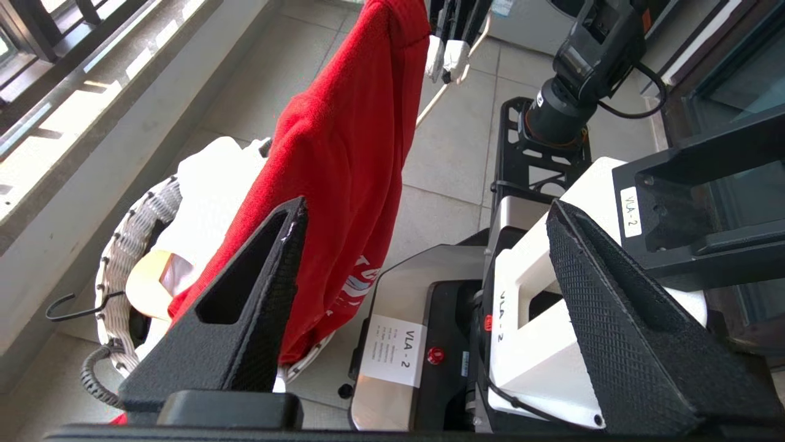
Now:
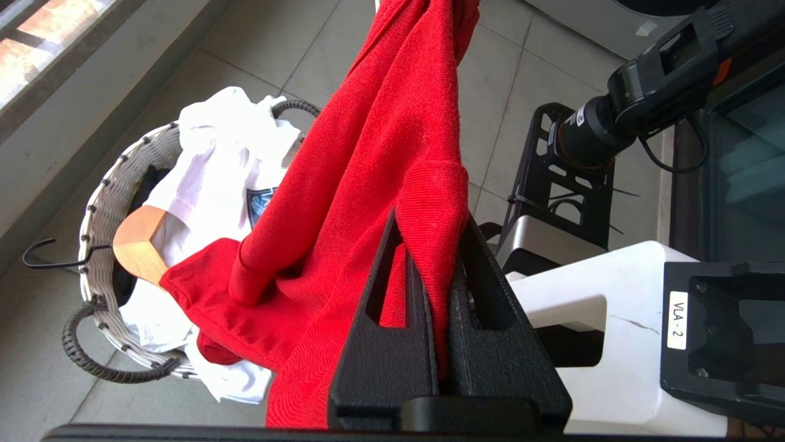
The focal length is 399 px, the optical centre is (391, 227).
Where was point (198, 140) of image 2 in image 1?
[195, 191]
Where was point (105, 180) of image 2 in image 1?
[116, 234]
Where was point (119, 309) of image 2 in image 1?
[135, 351]
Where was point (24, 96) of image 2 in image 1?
[45, 180]
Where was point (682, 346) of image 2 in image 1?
[638, 232]
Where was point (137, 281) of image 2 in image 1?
[151, 322]
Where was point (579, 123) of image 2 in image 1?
[539, 103]
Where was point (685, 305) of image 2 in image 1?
[635, 197]
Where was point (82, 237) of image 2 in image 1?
[97, 286]
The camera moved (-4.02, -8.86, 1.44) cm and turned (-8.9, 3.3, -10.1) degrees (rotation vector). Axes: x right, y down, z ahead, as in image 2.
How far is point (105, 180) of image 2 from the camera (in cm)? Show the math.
In image 1: (116, 234)
Lens distortion: small
Without the rotation = (116, 234) rotated by (8.9, -3.3, 10.1) degrees = (84, 117)
Parallax in y = 117 - 180 = -63 px
Pixels from centre = 117 - 227 = -110 px
Depth = (focal length * move down - pixels from centre * move ahead) / parallax = (399 * (-8.86) - (-110) * 1.44) / (-63) = (-3535.14 - (-158.4)) / (-63) = -3376.74 / (-63) = 53.6 cm
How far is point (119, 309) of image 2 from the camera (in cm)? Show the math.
In image 1: (135, 351)
Lens distortion: small
Without the rotation = (135, 351) rotated by (8.9, -3.3, 10.1) degrees = (96, 241)
Parallax in y = 241 - 309 = -68 px
Pixels from centre = 241 - 227 = 14 px
Depth = (focal length * move down - pixels from centre * move ahead) / parallax = (399 * (-8.86) - 14 * 1.44) / (-68) = (-3535.14 - 20.16) / (-68) = -3555.3 / (-68) = 52.3 cm
